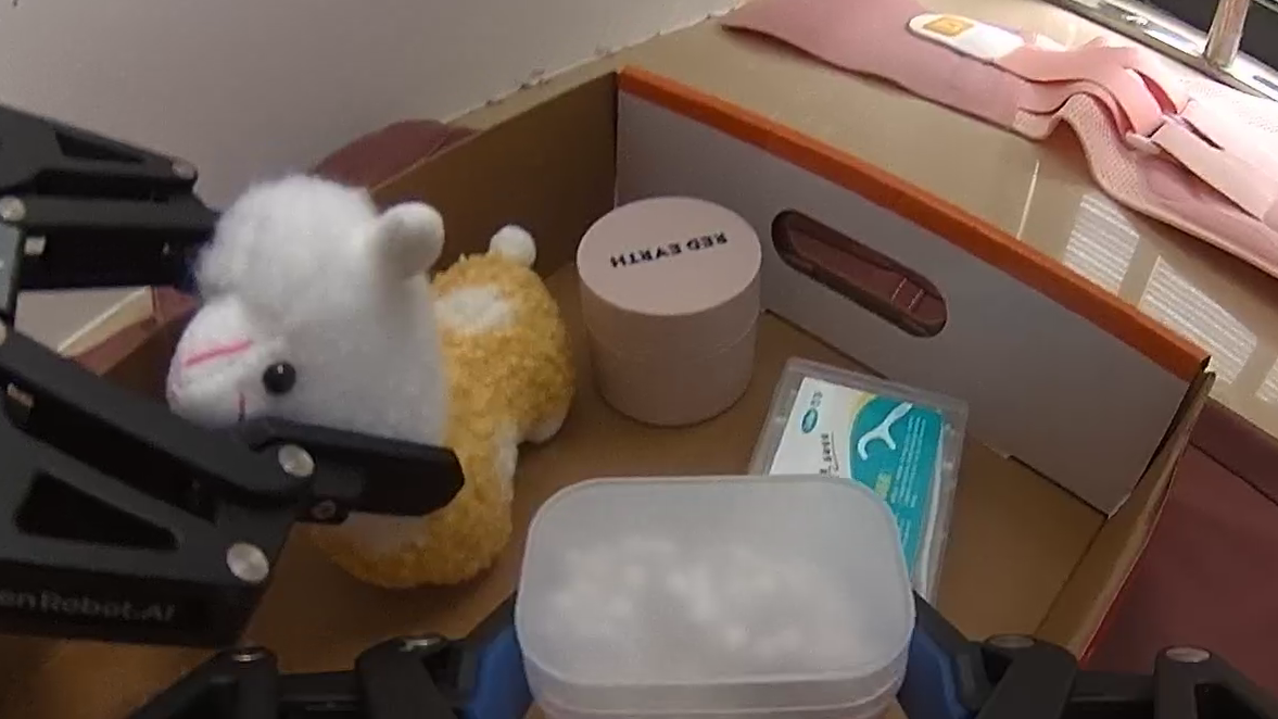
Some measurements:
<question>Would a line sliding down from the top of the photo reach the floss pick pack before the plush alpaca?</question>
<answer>No</answer>
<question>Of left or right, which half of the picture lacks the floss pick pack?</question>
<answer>Left</answer>
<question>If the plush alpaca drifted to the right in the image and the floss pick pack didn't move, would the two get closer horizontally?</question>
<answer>Yes</answer>
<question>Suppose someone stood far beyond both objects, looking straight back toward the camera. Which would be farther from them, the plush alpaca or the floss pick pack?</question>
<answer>The plush alpaca</answer>
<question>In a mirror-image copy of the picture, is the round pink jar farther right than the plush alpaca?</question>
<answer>No</answer>
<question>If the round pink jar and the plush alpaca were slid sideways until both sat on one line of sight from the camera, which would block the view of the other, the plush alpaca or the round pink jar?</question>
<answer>The plush alpaca</answer>
